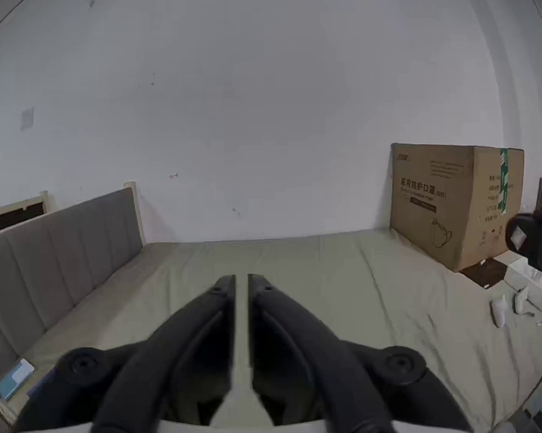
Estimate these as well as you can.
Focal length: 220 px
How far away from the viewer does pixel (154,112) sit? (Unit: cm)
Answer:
Approx. 97.7 cm.
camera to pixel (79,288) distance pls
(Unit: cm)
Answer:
Approx. 58.5 cm.
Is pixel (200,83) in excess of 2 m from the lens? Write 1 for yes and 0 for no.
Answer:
0
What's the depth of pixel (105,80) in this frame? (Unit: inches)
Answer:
Approx. 34.3 in.
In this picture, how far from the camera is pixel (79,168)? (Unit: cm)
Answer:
Approx. 101.2 cm.
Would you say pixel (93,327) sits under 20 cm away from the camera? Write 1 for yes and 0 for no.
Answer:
0
